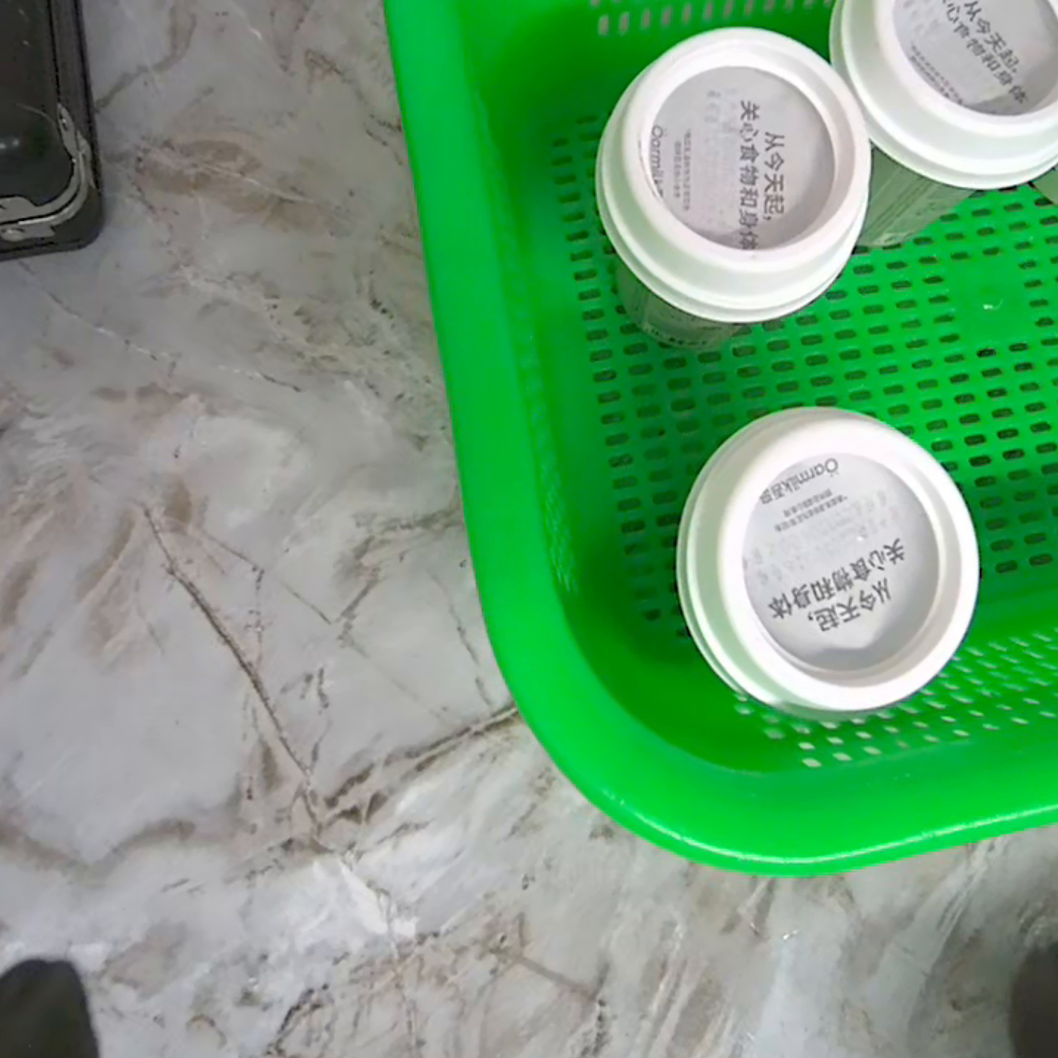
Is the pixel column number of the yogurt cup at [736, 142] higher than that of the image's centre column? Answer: yes
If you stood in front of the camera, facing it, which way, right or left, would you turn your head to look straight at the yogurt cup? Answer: left
